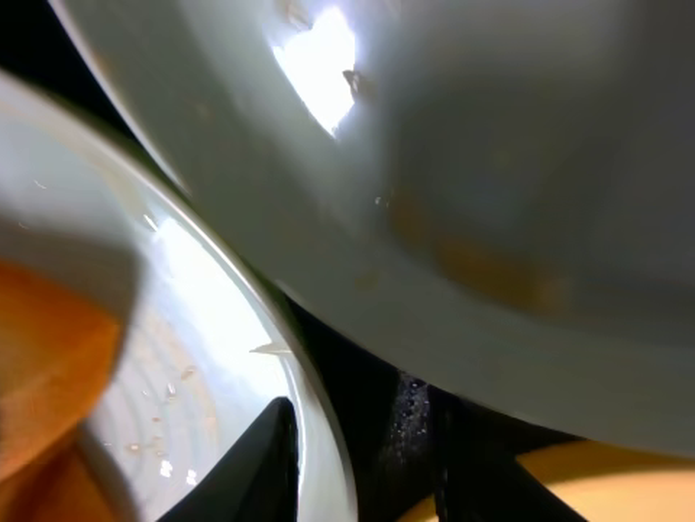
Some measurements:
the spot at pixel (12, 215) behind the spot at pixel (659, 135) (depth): 2.0 centimeters.
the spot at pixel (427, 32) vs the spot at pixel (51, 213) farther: The spot at pixel (51, 213).
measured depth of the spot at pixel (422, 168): 8.2 centimeters.
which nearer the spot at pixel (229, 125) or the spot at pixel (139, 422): The spot at pixel (229, 125).
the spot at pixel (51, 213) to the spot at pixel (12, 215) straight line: 0.9 centimeters.
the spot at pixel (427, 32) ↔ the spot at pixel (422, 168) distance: 2.2 centimeters.
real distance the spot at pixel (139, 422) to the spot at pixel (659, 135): 12.2 centimeters.
